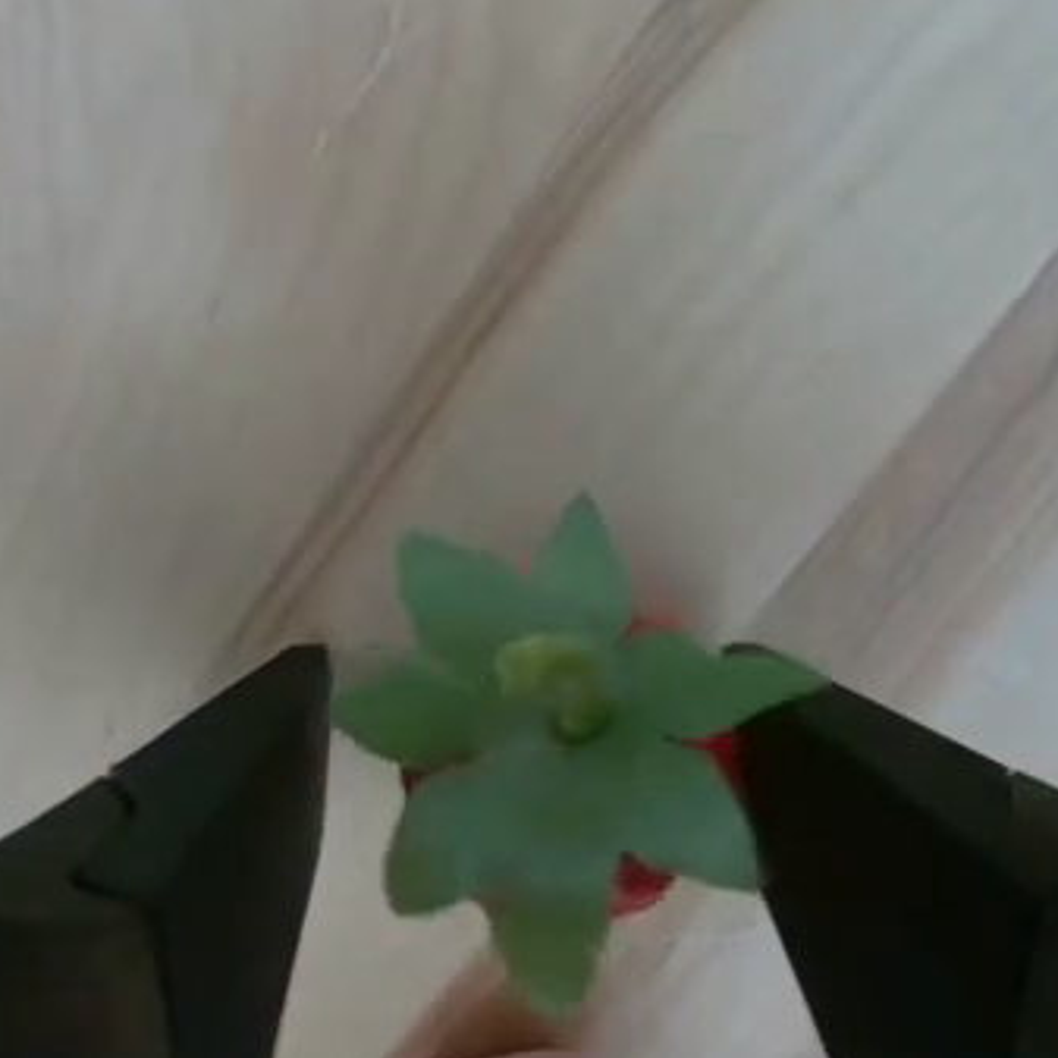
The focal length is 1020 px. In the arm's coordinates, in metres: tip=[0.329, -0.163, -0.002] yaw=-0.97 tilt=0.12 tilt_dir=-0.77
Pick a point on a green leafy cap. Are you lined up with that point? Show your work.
Green leafy cap: at (554, 745)
Spot straight below the gripper: (532, 698)
Error right in the image ≈ -0.002 m
Error up in the image ≈ 0.005 m, ignoring height (the point only appears below the landing spot because of the viewpoint)
Image right, in the arm's axes = (cos(yaw), sin(yaw)) = (cos(-0.97), sin(-0.97)) = (0.565, -0.825)
Image up, in the arm's axes = (-sin(yaw), cos(yaw)) = (0.825, 0.565)
Move = error right × image right + error up × image up = -0.002 × (0.565, -0.825) + 0.005 × (0.825, 0.565) = (0.003, 0.004) m
Target = tip + move = (0.329, -0.163) + (0.003, 0.004) = (0.332, -0.159) m
Distance to move = √(0.003² + 0.004²) = 0.005 m
Lined up (within 0.02 m)? 0.005 < 0.02, so yes
